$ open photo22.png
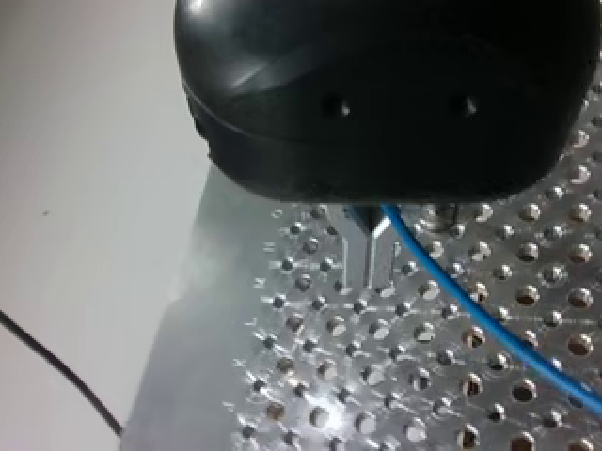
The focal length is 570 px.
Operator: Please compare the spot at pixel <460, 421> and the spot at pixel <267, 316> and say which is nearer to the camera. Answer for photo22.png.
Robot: The spot at pixel <460, 421>
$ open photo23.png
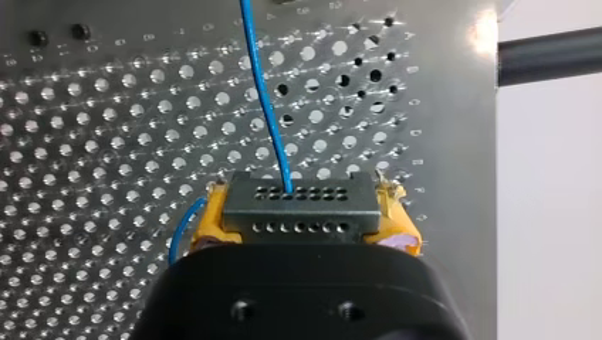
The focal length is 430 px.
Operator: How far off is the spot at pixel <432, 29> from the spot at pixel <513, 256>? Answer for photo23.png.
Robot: 19.0 centimetres
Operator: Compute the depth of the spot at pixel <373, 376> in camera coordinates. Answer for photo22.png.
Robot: 24.1 centimetres
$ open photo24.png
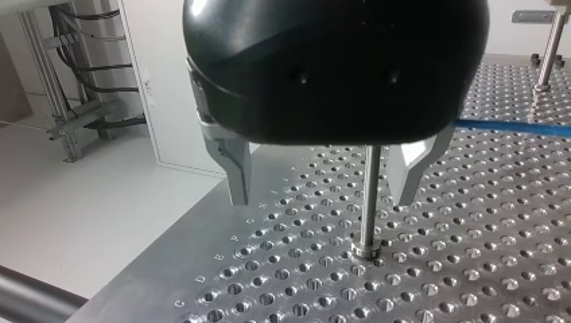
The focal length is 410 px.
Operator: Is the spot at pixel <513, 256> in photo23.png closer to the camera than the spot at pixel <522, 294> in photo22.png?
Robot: No
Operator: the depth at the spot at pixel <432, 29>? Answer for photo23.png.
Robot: 27.8 centimetres
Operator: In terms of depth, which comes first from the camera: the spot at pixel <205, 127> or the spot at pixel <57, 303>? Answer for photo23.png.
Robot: The spot at pixel <205, 127>
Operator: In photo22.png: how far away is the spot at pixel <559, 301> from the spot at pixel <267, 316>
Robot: 12.9 centimetres
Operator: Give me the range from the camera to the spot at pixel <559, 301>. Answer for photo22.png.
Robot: 23.0 centimetres
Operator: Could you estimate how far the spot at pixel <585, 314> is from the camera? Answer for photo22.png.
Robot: 22.4 centimetres
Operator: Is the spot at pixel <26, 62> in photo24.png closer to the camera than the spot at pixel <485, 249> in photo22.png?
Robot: No
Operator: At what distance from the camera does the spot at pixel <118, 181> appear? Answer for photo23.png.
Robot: 33.5 centimetres
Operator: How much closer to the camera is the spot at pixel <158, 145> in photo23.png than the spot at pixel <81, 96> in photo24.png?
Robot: 158.4 centimetres
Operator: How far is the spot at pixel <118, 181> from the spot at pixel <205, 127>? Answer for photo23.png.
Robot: 8.5 centimetres
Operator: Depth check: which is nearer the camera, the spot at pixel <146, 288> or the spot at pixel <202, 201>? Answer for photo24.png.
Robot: The spot at pixel <146, 288>
